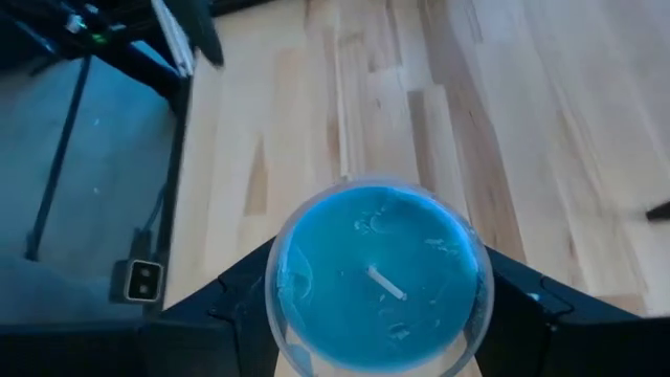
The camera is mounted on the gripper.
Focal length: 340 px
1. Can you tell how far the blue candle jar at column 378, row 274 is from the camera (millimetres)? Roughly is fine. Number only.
77
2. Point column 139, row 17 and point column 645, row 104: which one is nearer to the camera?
point column 645, row 104
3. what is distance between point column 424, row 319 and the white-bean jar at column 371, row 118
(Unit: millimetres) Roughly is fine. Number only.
Not in frame
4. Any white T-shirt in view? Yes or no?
No
